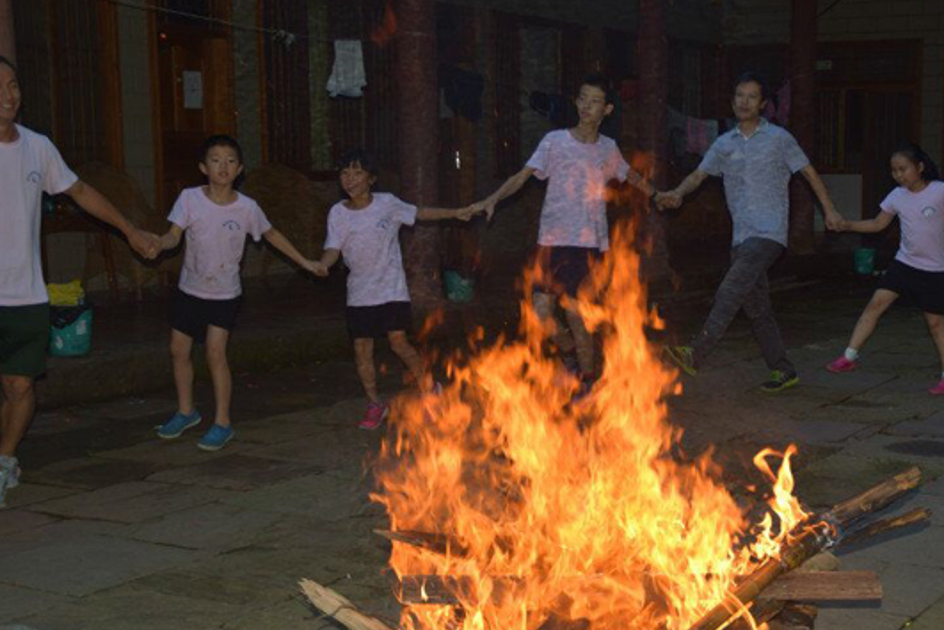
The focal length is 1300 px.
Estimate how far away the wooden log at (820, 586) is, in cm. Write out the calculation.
Edges: (760, 593), (882, 591)
True size ≈ 34.1 cm
Apparent size = √((882 − 760)² + (593 − 591)²) = 122 px
Depth = focal length × true size / apparent size = 1300 × 34.1 / 122 = 363.4 cm
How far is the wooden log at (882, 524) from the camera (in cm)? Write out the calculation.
Edges: (836, 542), (930, 512)
True size ≈ 30.9 cm
Apparent size = √((930 − 836)² + (542 − 512)²) = 99 px
Depth = focal length × true size / apparent size = 1300 × 30.9 / 99 = 405.8 cm
